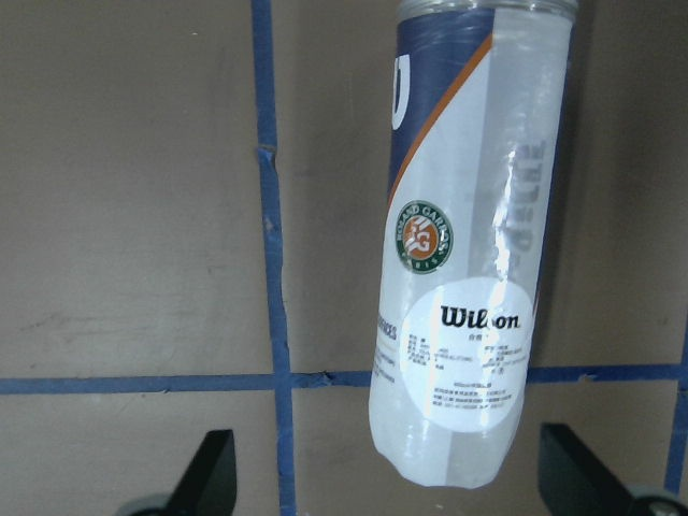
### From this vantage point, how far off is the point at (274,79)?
I'd say 25.8 centimetres.

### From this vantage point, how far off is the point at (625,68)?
I'd say 25.6 centimetres.

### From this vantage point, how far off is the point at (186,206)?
I'd say 27.3 centimetres.

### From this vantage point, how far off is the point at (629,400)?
I'd say 29.5 centimetres.

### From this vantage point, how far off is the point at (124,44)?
I'd say 25.5 centimetres.

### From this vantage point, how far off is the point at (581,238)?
I'd say 27.5 centimetres.

